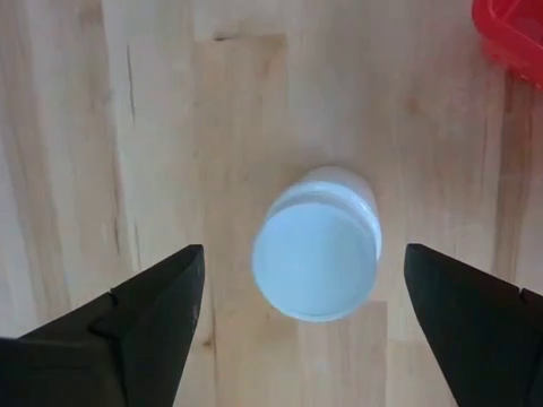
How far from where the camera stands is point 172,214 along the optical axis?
0.623ft

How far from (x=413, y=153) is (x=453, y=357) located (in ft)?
0.31

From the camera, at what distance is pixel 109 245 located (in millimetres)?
203

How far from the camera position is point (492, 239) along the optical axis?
155 mm

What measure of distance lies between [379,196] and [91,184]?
148 millimetres

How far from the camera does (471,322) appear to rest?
0.252ft

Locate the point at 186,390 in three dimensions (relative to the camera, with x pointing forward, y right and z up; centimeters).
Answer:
(21.1, -4.9, -10.7)

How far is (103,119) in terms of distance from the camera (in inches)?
7.42

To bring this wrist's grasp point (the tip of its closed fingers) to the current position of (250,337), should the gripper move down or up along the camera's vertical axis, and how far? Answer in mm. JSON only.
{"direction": "down", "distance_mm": 52}

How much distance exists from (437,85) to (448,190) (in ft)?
0.14

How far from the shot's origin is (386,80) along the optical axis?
6.03 inches

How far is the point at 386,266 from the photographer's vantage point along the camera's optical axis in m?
0.17

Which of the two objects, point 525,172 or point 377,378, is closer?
point 525,172

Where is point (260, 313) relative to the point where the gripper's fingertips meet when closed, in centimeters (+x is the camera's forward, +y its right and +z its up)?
(8.0, -1.8, -3.9)

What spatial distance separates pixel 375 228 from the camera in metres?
0.12

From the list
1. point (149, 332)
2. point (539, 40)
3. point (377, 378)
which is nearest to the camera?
point (149, 332)

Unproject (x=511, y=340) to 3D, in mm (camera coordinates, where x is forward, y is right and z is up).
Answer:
(66, 44, -25)

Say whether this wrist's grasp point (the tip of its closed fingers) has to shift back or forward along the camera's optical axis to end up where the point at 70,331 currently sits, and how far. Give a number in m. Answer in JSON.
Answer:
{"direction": "back", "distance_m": 0.050}

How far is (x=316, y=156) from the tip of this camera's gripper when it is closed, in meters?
0.07

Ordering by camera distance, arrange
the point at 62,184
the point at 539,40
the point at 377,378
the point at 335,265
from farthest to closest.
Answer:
the point at 62,184, the point at 377,378, the point at 539,40, the point at 335,265

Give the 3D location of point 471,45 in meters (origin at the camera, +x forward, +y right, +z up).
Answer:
(0.143, 0.079, 0.063)

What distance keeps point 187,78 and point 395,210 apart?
114mm

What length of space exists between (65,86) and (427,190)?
0.18 m

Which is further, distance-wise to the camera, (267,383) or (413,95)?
(267,383)

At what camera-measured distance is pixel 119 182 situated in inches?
7.61

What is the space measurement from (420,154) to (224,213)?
0.09m
